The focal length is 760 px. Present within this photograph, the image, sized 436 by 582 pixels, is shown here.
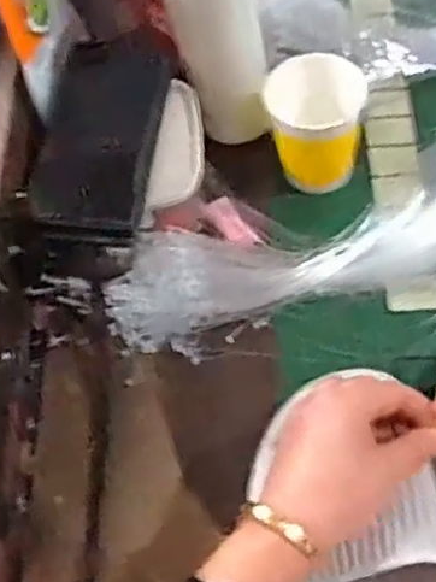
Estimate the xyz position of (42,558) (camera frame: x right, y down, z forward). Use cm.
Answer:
(-11.0, 16.9, 48.3)

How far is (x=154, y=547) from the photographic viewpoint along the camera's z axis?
0.475 meters

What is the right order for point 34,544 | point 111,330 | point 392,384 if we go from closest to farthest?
point 392,384, point 34,544, point 111,330

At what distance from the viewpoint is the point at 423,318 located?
0.526m

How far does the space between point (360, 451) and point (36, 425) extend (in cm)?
24.6

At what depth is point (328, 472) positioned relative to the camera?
1.252 feet

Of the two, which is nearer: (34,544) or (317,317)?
(34,544)

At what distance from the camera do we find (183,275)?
55.2cm

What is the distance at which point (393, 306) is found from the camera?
542 mm

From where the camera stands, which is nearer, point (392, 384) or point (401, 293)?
point (392, 384)

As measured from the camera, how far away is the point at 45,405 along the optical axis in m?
0.537

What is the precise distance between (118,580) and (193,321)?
179mm

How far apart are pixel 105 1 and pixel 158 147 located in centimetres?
17.1

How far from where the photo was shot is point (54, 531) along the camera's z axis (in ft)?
1.605

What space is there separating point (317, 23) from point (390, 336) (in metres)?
0.304

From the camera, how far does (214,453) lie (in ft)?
1.696

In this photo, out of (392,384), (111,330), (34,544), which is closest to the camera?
(392,384)

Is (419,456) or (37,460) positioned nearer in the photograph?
(419,456)

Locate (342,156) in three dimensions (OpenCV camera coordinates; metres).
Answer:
(0.095, -0.102, 0.582)

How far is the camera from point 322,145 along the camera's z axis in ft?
1.875

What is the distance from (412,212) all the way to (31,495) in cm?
33.3

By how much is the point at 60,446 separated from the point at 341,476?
218 mm

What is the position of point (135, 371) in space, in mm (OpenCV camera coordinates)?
(-57, 56, 533)
